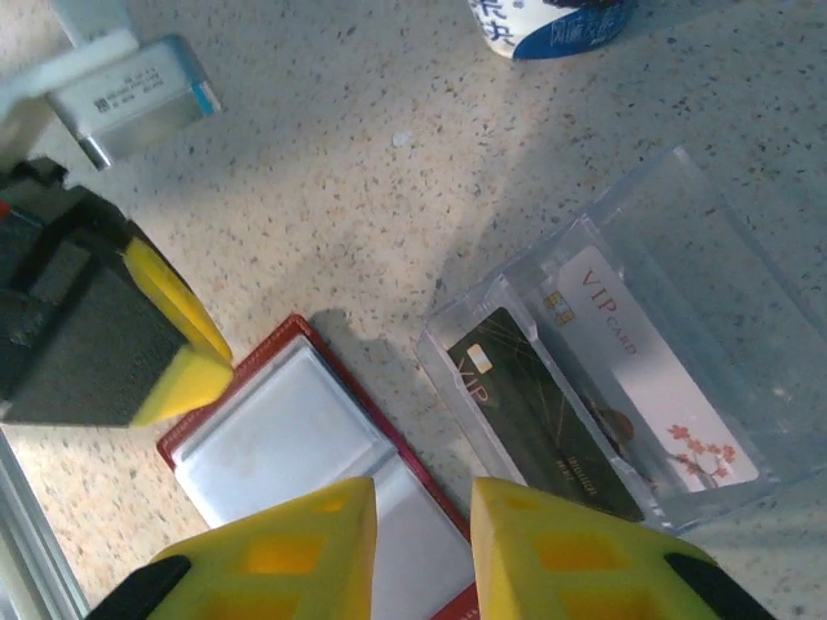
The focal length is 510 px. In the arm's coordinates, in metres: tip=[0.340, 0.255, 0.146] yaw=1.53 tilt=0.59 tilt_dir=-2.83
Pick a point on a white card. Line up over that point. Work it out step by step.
White card: at (629, 362)
Spot straight below the gripper: (486, 424)
Gap right in the image ≈ 0.051 m
Gap up in the image ≈ 0.025 m
Image right, in the arm's axes = (cos(yaw), sin(yaw)) = (cos(1.53), sin(1.53)) = (0.041, 0.999)
Image up, in the arm's axes = (-sin(yaw), cos(yaw)) = (-0.999, 0.041)
Move = gap right × image right + gap up × image up = 0.051 × (0.041, 0.999) + 0.025 × (-0.999, 0.041) = (-0.023, 0.052) m
New position = tip + move = (0.340, 0.255) + (-0.023, 0.052) = (0.317, 0.307) m
Length of the move = √((-0.023)² + 0.052²) = 0.057 m
Lined up before the move (within 0.02 m)? 0.057 ≥ 0.02, so no
